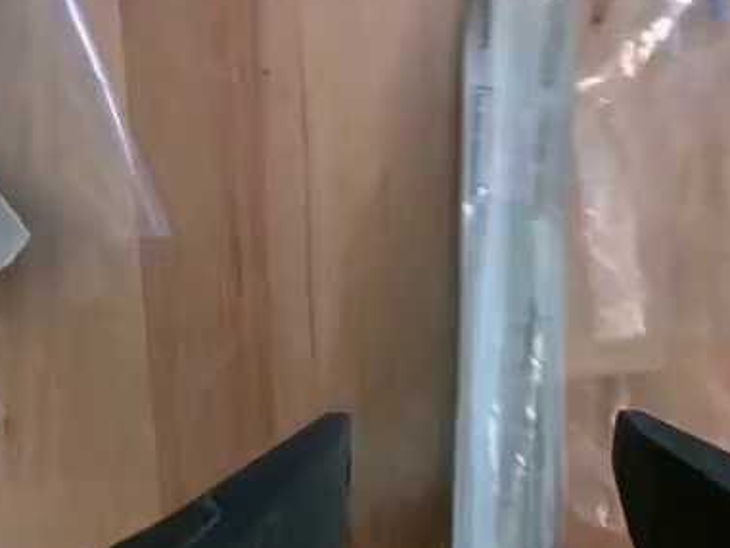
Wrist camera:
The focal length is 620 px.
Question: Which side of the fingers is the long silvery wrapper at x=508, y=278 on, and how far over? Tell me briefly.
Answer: My estimate is 0.008 m to the right.

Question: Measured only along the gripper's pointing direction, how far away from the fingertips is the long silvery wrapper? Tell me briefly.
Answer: Roughly 0.052 m ahead of the tips.

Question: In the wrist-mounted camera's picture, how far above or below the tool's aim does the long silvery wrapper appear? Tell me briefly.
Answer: Roughly 0.015 m up.

